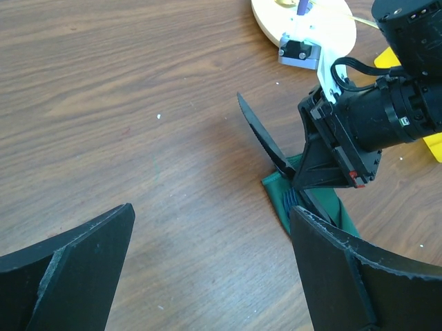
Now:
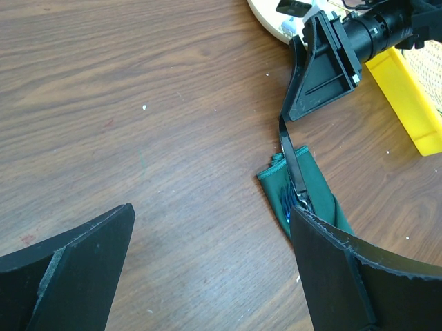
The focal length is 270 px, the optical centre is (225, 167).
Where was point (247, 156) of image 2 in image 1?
[256, 162]
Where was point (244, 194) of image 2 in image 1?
[252, 199]
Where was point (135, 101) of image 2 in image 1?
[150, 111]
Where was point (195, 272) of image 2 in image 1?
[204, 272]
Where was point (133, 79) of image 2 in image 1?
[149, 90]
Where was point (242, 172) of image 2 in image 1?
[251, 177]
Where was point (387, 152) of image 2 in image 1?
[401, 159]
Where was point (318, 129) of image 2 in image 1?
hidden
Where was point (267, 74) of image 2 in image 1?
[277, 83]
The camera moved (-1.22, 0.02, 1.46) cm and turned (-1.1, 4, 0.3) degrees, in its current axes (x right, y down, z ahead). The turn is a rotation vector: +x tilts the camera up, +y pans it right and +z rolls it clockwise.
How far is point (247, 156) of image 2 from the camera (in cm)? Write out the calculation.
Same point in image 1: (256, 162)
Lens distortion: small
Corrected for the turn = (256, 162) rotated by (1.1, -4, -0.3) degrees = (237, 157)
Parallax in x = 237 - 247 = -10 px
Pixels from centre = 237 - 225 = 12 px
Depth = (focal length * move right - pixels from centre * move ahead) / parallax = (270 * (-1.22) - 12 * 1.46) / (-10) = (-329.4 - 17.52) / (-10) = -346.92 / (-10) = 34.7 cm
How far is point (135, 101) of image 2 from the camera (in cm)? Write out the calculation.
Same point in image 1: (150, 111)
Lens distortion: small
Corrected for the turn = (150, 111) rotated by (1.1, -4, -0.3) degrees = (129, 105)
Parallax in x = 129 - 135 = -6 px, too small to triangulate
Estimated depth: about 31.0 cm
